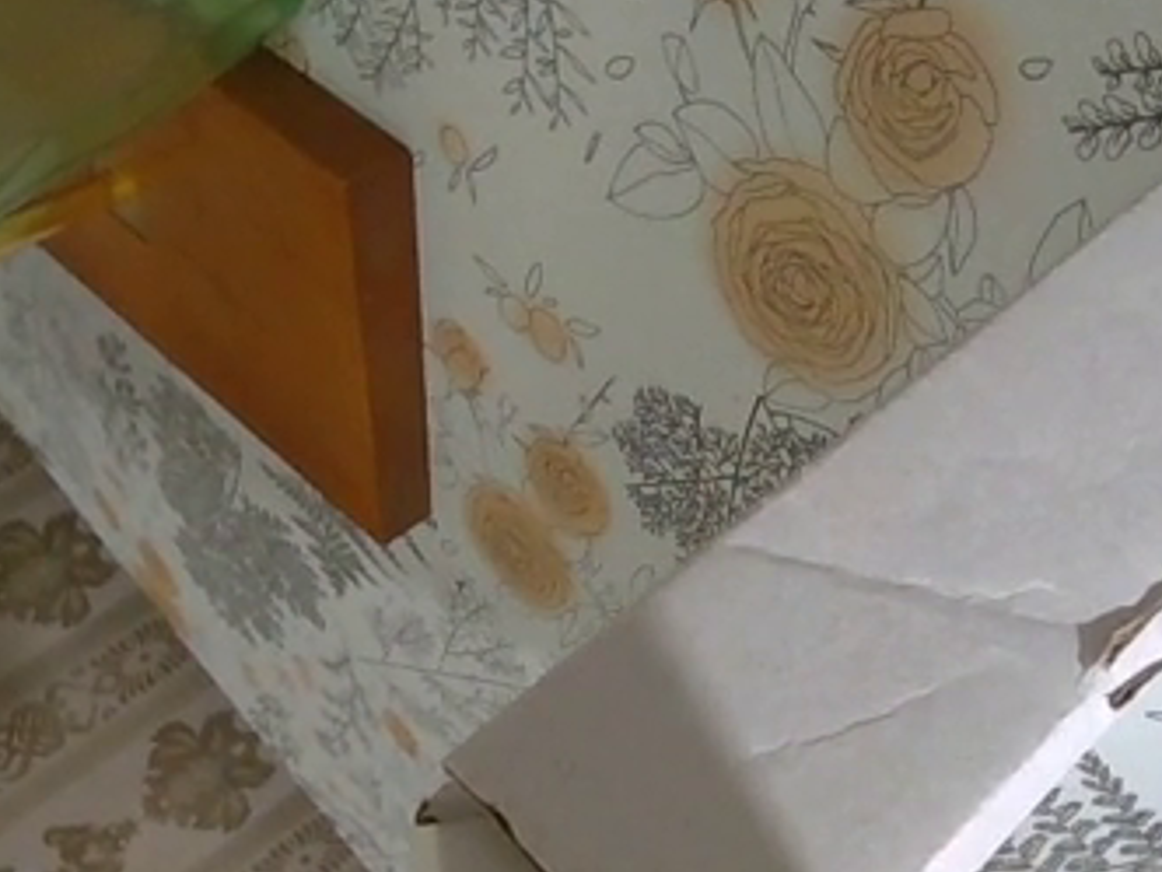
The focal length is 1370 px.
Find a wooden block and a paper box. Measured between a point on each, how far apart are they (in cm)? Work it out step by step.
Wooden block: pixel (260, 253), depth ≈ 32.4 cm
Paper box: pixel (719, 817), depth ≈ 10.0 cm
Difference across the image ≈ 13.5 cm
Depth difference = 32.4 − 10.0 = 22.4 cm
Distance = √(difference across the image² + depth difference²) = √(13.5² + 22.4²) = 26.2 cm
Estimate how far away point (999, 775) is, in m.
0.104
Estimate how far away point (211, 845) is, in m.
0.723
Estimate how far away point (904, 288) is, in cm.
21.2
